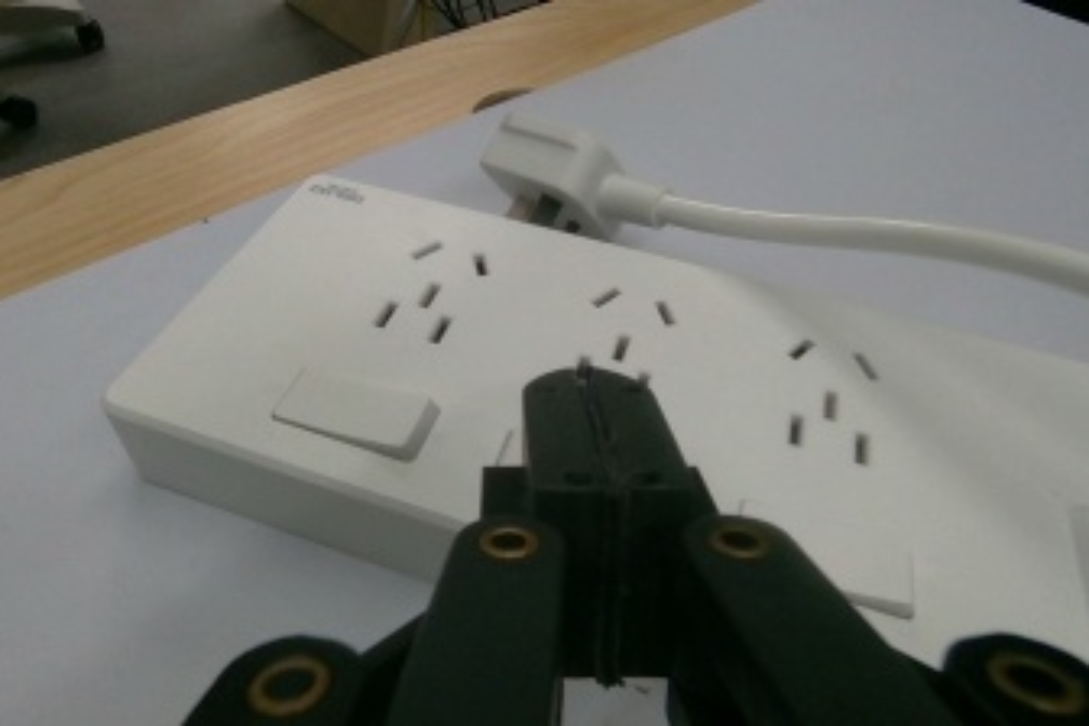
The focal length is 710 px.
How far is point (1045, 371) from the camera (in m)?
0.151
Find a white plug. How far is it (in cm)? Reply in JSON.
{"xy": [559, 166], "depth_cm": 17.9}
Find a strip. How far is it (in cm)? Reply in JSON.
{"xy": [503, 325], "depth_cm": 15.2}
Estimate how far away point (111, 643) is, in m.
0.130
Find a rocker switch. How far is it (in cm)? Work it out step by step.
Pixel: (358, 409)
Edge pixels: (290, 387), (427, 430)
Size in the image = sqrt((427 - 290)**2 + (430 - 387)**2) = 144 px
True size ~ 2.9 cm
Distance = focal length * true size / size in the image = 710 * 2.9 / 144 = 14.3 cm
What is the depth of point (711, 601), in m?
0.065
